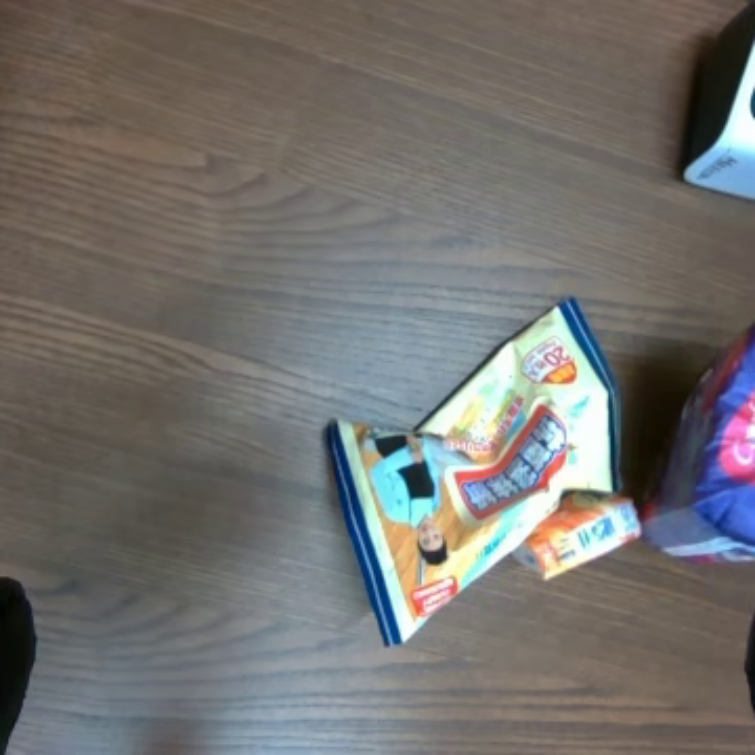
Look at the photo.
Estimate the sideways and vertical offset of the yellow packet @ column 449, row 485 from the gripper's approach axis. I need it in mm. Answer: right 42 mm, then down 171 mm
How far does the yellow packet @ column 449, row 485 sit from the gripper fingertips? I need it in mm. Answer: 329 mm
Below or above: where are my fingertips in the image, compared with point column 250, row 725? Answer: above
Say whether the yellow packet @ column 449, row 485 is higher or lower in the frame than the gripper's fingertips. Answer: higher
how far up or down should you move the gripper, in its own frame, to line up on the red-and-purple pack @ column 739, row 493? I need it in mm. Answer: down 143 mm
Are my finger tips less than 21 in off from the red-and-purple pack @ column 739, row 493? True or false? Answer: true
